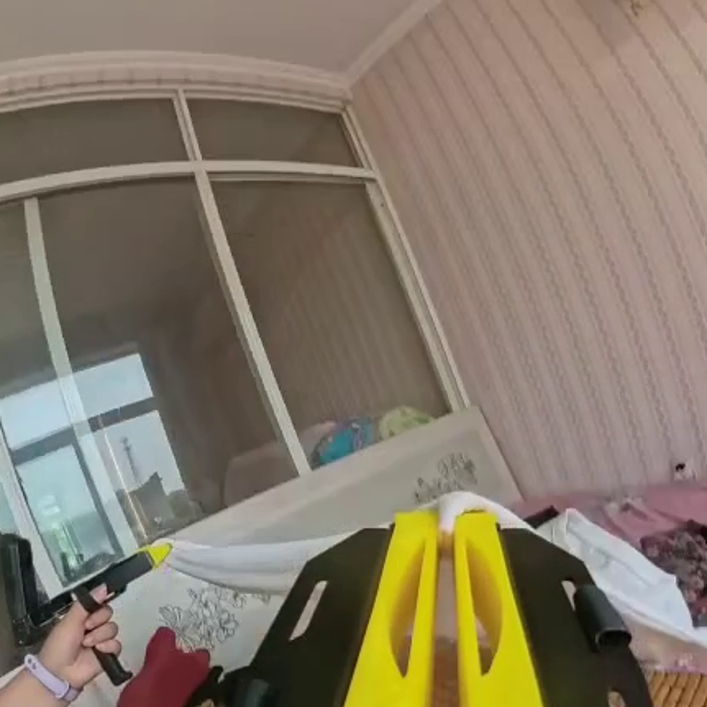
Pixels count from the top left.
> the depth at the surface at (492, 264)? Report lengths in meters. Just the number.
2.158
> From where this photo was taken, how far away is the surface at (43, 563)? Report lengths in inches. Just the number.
46.6
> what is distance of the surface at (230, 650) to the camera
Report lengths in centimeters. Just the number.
122.5
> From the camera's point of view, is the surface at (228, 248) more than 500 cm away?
No.
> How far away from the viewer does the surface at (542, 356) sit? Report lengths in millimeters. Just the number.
2011
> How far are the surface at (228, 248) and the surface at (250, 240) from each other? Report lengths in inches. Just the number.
6.0
